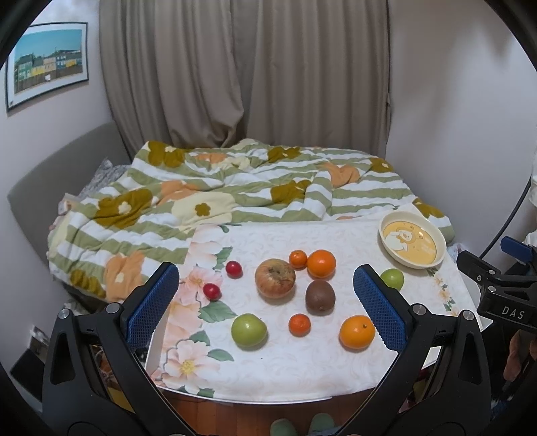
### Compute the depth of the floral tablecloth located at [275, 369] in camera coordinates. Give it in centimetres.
24.0 cm from the camera.

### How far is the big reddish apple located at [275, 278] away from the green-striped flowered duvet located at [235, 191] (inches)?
Roughly 26.6 in in a straight line.

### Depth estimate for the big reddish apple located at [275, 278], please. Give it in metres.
That's 0.320 m.

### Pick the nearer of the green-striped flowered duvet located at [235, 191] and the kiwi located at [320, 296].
The kiwi.

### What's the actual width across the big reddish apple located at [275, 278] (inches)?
Around 2.7 in, I'd say.

